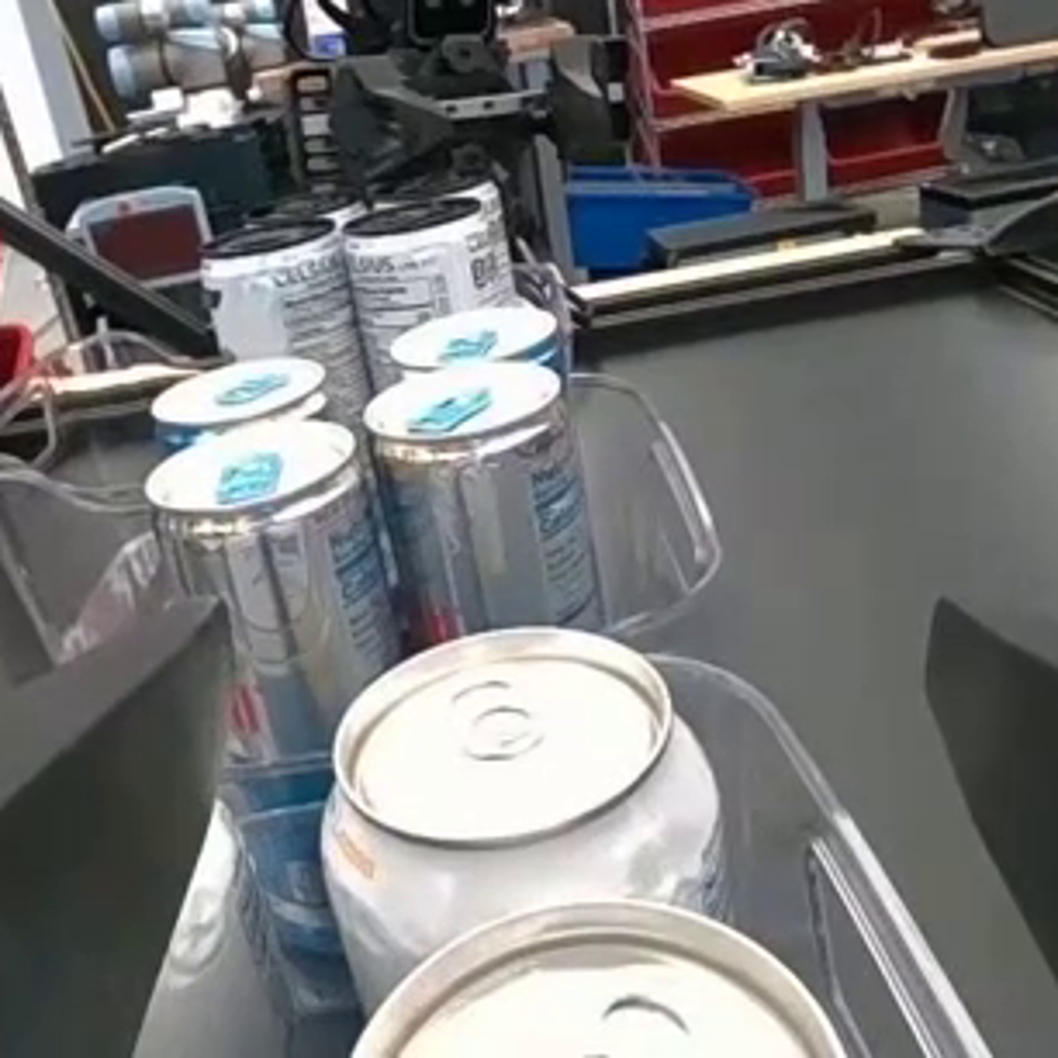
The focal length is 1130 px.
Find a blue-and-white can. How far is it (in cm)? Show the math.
Pixel: (478, 458)
Opposite edges: (392, 523), (582, 487)
Size in the image = sqrt((582 - 392)**2 + (523 - 487)**2) = 193 px
Real size ~ 5.0 cm
Depth = focal length * real size / size in the image = 1130 * 5.0 / 193 = 29.3 cm
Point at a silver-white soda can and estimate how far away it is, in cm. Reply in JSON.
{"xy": [586, 976], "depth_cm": 13.5}
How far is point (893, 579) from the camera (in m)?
0.447
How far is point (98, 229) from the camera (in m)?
2.985
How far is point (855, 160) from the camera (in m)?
3.692
